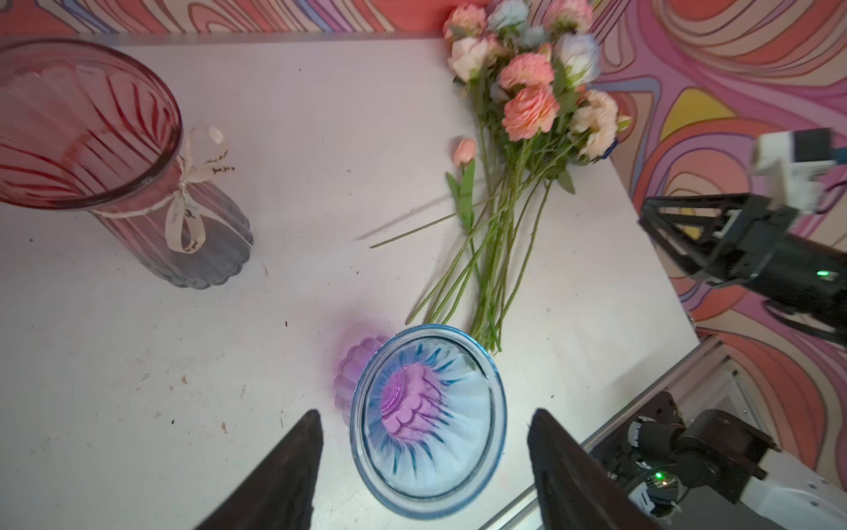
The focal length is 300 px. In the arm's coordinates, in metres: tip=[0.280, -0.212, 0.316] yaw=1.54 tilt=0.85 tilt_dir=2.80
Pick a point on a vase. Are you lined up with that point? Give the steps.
Vase: at (89, 111)
Where the gripper would land if lowered vertically: (373, 404)
Error right in the image: about -0.181 m
Error up in the image: about 0.159 m
Image right, in the arm's axes = (cos(yaw), sin(yaw)) = (cos(1.54), sin(1.54)) = (0.031, 1.000)
Image up, in the arm's axes = (-sin(yaw), cos(yaw)) = (-1.000, 0.031)
Move = error right * image right + error up * image up = -0.181 * (0.031, 1.000) + 0.159 * (-1.000, 0.031) = (-0.165, -0.176) m
Target = tip + move = (0.280, -0.212) + (-0.165, -0.176) = (0.115, -0.388) m
Length of the move = sqrt((-0.165)^2 + (-0.176)^2) = 0.241 m
Lined up (within 0.02 m)? 0.241 >= 0.02, so no
